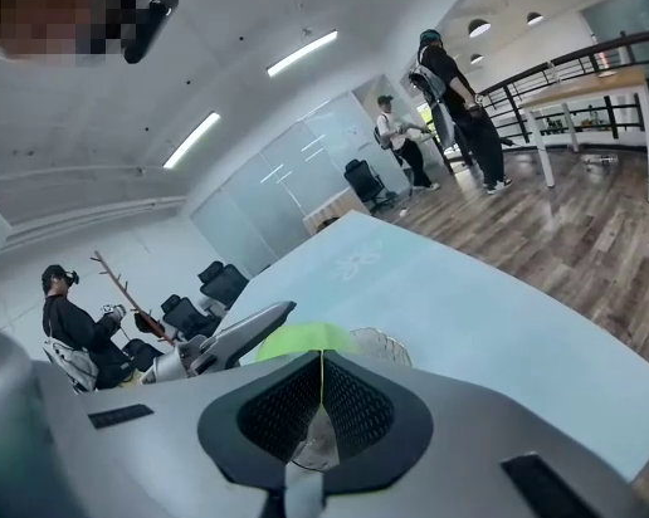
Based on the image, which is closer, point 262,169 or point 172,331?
point 172,331

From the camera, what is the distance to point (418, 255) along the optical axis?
0.324 m

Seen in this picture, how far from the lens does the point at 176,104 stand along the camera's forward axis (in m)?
2.104

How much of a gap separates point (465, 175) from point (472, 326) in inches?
127.87

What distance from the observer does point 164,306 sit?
7.466 ft

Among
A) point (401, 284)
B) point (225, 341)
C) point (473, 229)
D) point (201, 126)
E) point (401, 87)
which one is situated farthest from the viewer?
point (401, 87)

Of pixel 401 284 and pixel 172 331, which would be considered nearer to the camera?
pixel 401 284

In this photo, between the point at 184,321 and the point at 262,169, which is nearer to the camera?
the point at 184,321

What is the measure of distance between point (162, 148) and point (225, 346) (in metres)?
4.403

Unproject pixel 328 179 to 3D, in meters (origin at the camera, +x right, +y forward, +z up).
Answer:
(0.085, 3.607, 1.595)

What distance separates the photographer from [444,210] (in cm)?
196.7

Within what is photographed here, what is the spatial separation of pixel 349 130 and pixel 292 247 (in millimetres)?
2671

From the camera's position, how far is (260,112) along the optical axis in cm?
302.6

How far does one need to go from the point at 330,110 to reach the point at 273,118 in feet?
3.661

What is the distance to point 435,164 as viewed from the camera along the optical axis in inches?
139.25

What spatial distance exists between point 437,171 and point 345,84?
8.418 feet

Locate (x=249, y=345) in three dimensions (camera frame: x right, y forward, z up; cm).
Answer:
(-7.2, 16.7, -8.3)

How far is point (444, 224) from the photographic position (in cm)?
174.0

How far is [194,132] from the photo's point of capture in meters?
2.166

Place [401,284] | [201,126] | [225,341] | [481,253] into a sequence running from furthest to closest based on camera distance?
[201,126] > [481,253] > [401,284] > [225,341]

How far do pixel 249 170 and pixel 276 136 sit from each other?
0.856 m

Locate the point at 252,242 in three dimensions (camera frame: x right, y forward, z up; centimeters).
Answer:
(-158.0, 399.2, 36.8)

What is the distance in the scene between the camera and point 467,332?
6.22 inches
